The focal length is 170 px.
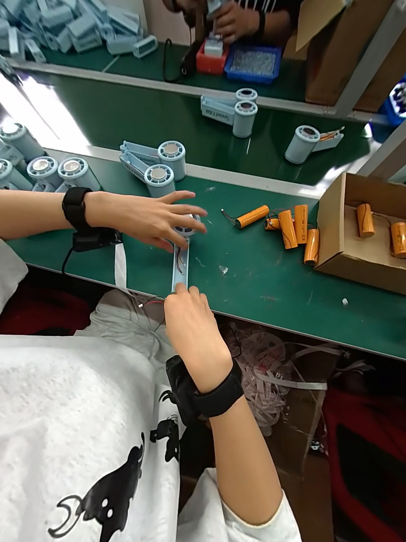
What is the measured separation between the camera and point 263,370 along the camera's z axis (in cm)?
73.1

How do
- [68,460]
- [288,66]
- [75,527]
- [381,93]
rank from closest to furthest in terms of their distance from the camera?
[75,527]
[68,460]
[381,93]
[288,66]

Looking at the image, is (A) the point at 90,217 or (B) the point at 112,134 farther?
(B) the point at 112,134

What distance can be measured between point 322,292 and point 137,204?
0.346m

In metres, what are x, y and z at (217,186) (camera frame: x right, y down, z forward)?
(0.035, -0.200, 0.411)

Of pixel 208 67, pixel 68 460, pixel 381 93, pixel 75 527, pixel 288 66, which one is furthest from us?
pixel 288 66

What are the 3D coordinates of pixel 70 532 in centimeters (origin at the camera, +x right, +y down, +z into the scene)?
(-8.4, 16.4, 11.0)

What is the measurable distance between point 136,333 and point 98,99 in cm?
83.7

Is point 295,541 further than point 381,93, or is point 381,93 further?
point 381,93

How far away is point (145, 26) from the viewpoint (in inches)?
26.20

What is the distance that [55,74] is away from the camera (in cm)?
61.5

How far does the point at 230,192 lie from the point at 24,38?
943mm

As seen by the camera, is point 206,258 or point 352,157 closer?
point 206,258

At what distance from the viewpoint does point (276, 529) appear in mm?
159

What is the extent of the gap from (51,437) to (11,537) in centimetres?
5.7

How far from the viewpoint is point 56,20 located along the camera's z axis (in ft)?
2.003

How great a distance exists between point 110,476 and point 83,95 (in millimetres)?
1022

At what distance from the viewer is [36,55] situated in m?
0.594

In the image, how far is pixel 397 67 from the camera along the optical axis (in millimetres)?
428

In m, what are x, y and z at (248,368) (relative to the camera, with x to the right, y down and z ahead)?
(0.200, 0.425, 0.762)

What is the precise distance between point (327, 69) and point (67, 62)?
0.871 metres

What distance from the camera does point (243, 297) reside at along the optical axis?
317 millimetres

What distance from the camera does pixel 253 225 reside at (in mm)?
368
